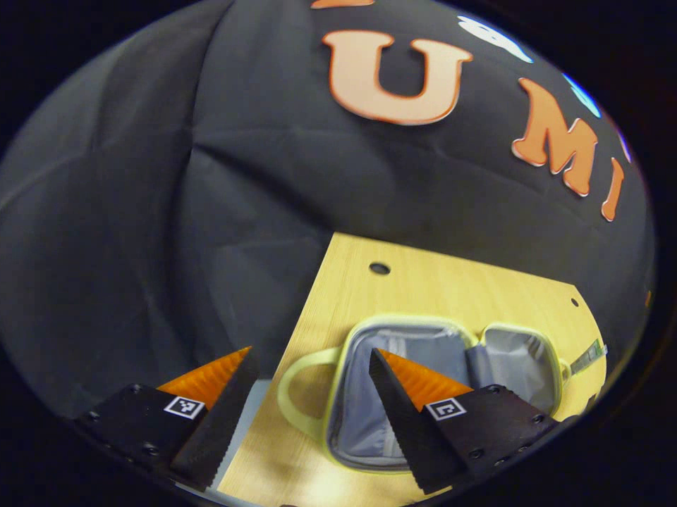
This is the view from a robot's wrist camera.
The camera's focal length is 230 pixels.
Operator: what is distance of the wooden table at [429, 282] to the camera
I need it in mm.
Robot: approximately 577 millimetres
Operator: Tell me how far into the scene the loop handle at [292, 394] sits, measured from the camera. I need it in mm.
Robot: approximately 254 millimetres
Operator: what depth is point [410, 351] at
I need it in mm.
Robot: approximately 329 millimetres
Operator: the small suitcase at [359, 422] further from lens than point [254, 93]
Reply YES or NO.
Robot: NO
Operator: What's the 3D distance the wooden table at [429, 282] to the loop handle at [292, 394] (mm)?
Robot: approximately 468 millimetres
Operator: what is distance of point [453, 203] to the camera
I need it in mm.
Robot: approximately 561 millimetres
